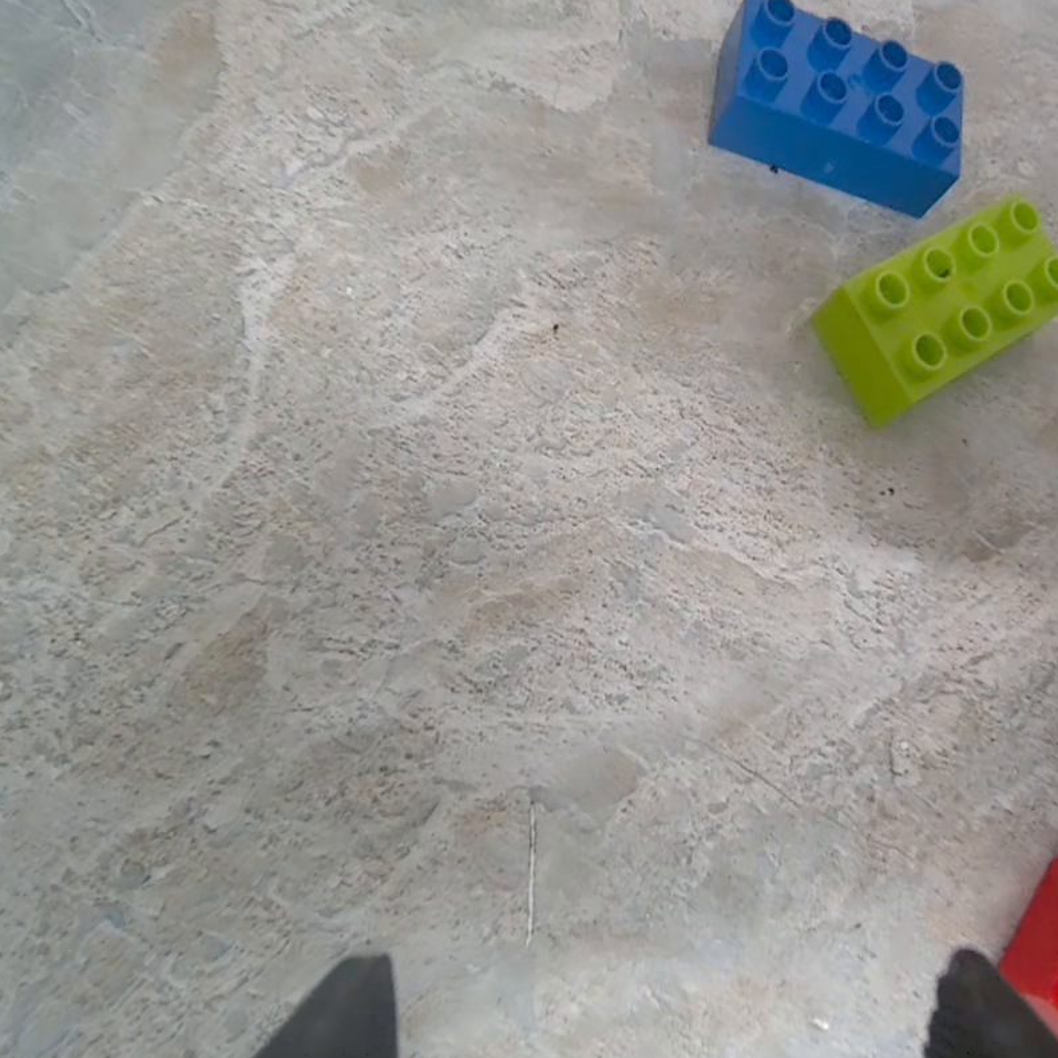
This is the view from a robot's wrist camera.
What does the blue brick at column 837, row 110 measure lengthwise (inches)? approx. 2.5 inches
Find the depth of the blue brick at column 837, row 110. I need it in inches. approx. 8.6 inches
